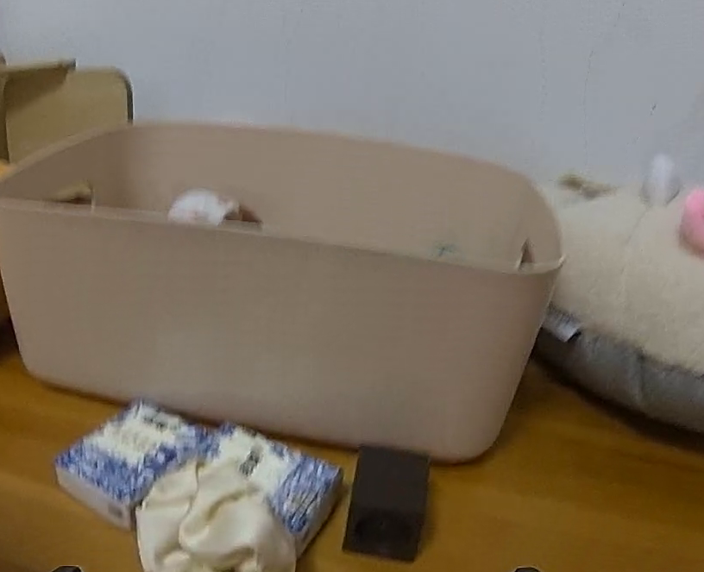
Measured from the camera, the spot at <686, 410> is 32.9 cm away.
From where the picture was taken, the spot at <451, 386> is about 28.6 cm away.
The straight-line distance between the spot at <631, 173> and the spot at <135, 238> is 47.9 cm.
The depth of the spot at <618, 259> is 35.0 cm.
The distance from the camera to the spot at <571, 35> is 53.6 cm.
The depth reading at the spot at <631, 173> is 57.3 cm.
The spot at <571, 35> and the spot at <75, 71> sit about 46.0 cm from each other.
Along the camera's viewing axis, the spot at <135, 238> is 26.8 cm out.
